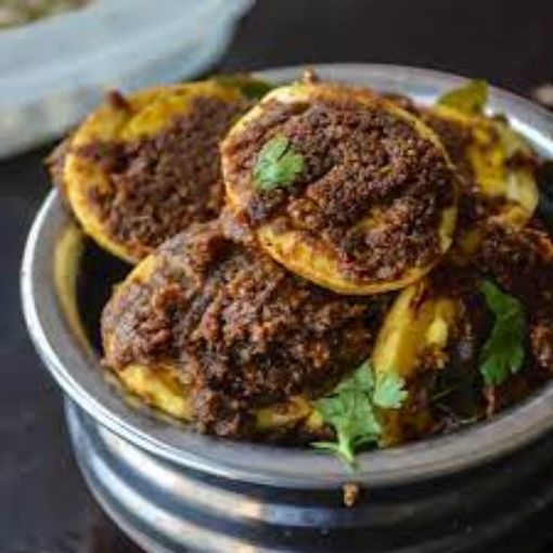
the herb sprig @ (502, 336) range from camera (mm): 489
